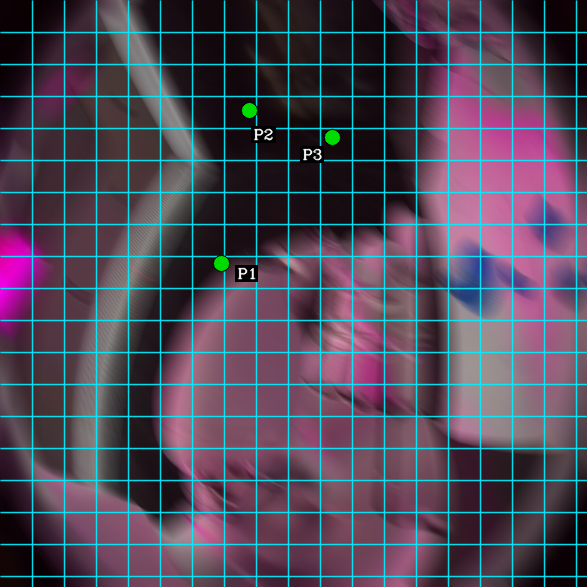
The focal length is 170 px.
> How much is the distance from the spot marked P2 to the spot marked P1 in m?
0.977
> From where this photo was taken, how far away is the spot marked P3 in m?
0.970
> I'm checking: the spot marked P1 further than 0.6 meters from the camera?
yes
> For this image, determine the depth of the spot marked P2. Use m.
0.954
